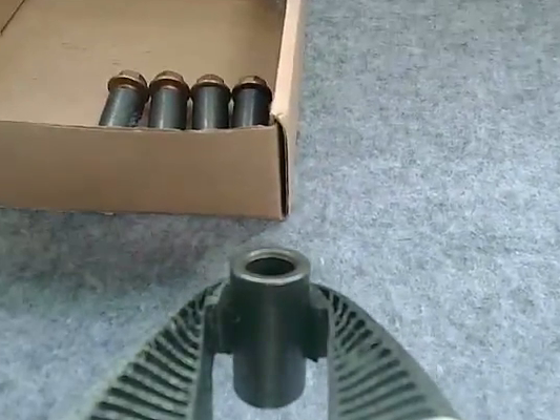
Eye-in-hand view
Prompt: From the camera, how far is the black cylindrical sleeve located at (267, 338) (metres)? Answer in JSON.
Response: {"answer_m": 0.111}

Prompt: Does the black cylindrical sleeve located at (267, 338) measure less than 0.03 metres from side to side? Answer in JSON.
Response: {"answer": true}

Prompt: Quick question, how long is the black cylindrical sleeve located at (267, 338) (metres)? Answer in JSON.
Response: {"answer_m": 0.038}

